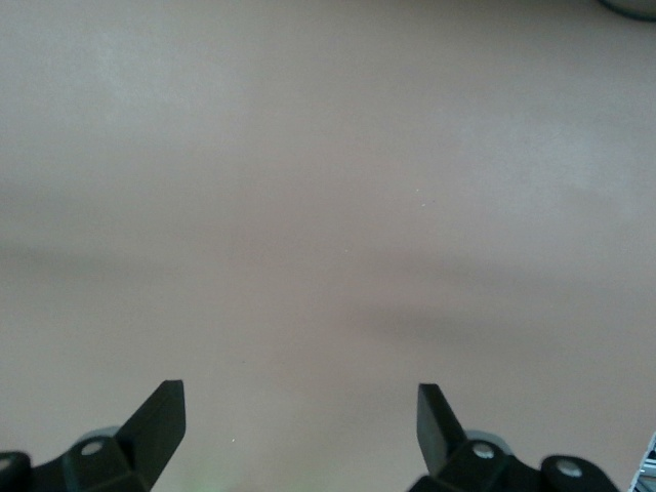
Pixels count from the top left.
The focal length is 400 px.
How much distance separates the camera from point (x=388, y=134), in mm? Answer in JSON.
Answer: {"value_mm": 541}
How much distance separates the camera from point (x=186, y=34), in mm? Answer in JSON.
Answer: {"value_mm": 503}
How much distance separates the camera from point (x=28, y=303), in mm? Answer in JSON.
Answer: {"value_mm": 570}
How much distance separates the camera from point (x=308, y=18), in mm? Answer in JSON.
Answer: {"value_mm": 505}
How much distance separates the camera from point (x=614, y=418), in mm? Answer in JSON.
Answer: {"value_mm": 657}
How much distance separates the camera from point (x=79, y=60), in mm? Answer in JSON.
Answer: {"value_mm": 504}
